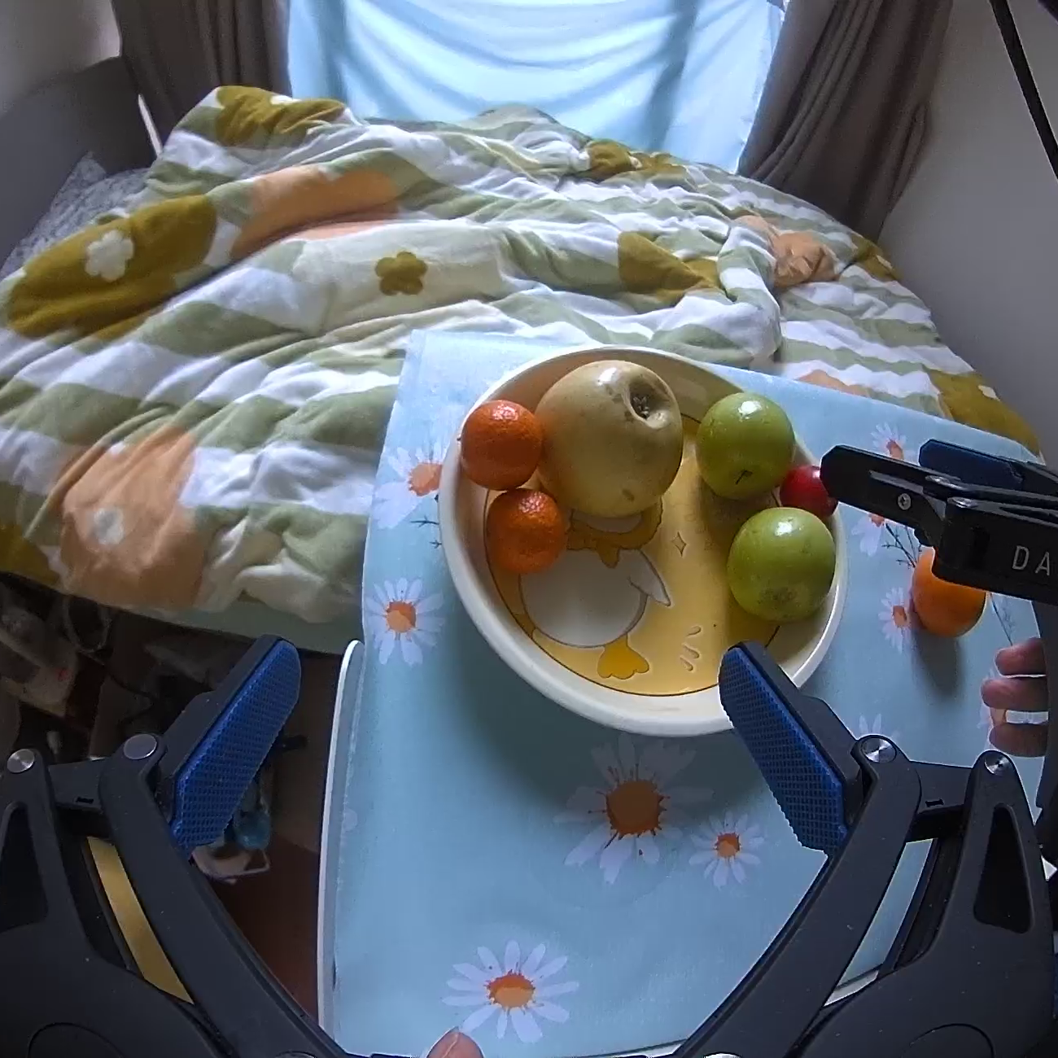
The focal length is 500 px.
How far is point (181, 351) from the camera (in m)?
0.501
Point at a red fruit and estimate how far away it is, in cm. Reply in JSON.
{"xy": [802, 490], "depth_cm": 21.5}
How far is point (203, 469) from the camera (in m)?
0.446
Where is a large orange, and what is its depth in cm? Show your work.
Pixel: (499, 435)
Opposite edges: (499, 489), (503, 400)
Span in the image = √((503 − 499)² + (489 − 400)²) = 89 px
Actual span ≈ 3.7 cm
Distance from the camera = focal length × actual span / span in the image = 500 × 3.7 / 89 = 20.8 cm
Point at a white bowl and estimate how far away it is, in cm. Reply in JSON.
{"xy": [617, 570], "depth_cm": 22.9}
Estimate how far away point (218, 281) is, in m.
0.534
